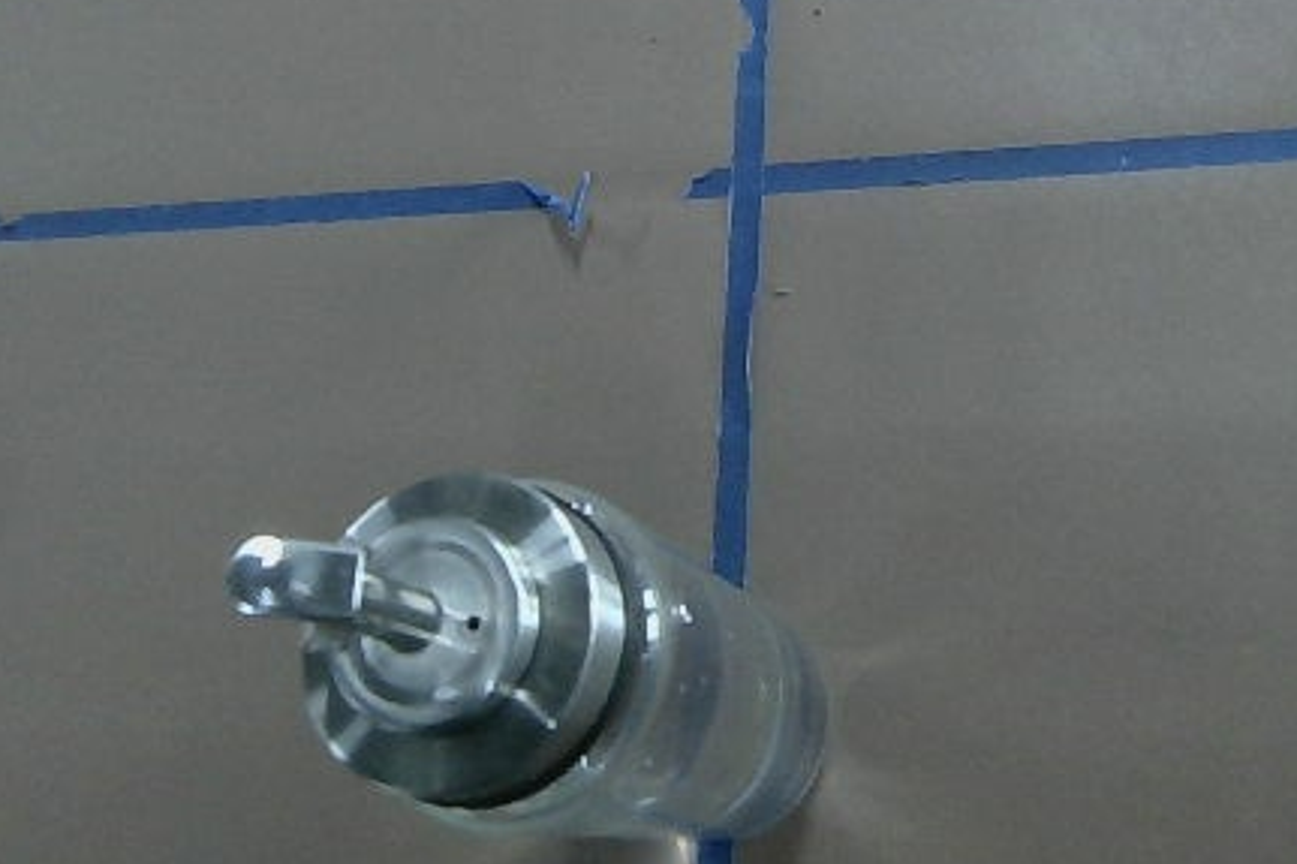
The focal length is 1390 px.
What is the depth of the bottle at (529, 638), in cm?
22.5
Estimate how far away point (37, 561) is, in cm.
42.7
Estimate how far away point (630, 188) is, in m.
0.44
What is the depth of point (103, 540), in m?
0.42
